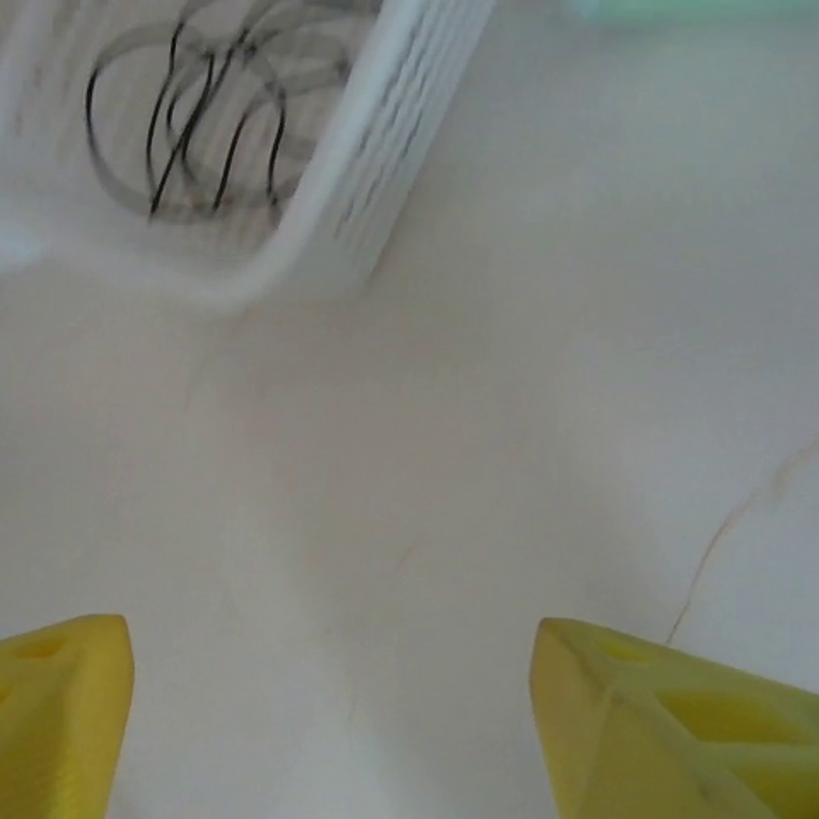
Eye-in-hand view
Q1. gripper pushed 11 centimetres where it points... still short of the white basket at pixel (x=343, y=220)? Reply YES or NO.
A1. YES

